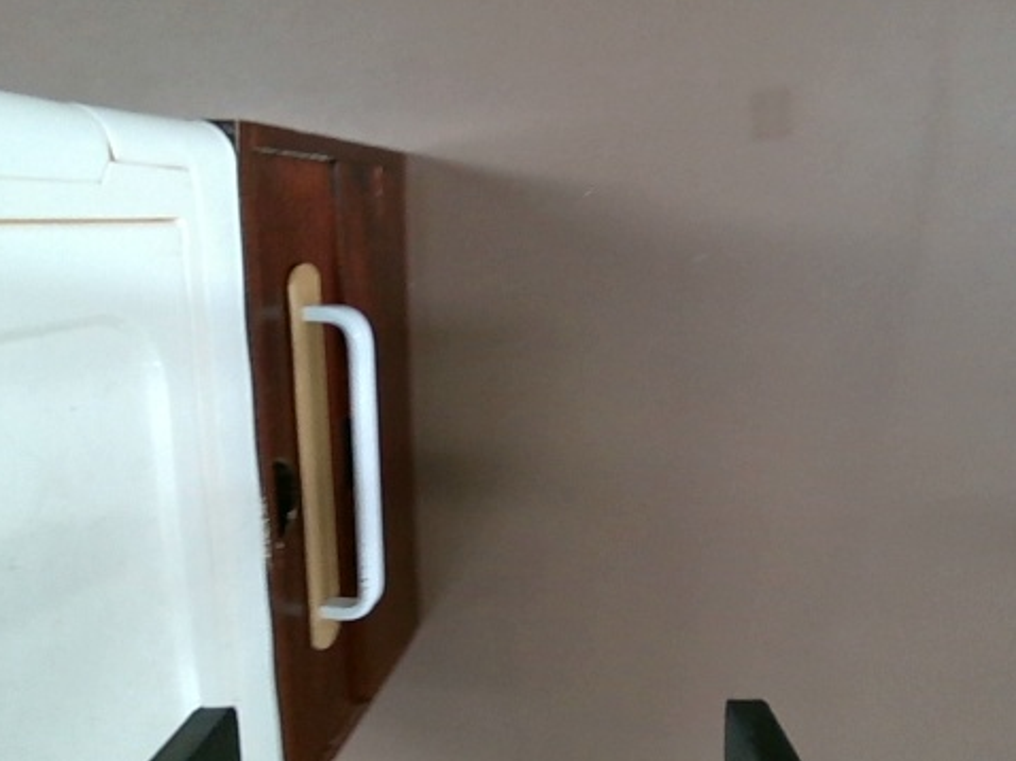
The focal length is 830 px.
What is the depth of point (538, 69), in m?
0.513
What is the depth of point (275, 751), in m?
0.408
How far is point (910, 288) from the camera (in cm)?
50.5
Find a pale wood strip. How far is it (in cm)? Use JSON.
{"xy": [309, 453], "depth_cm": 42.0}
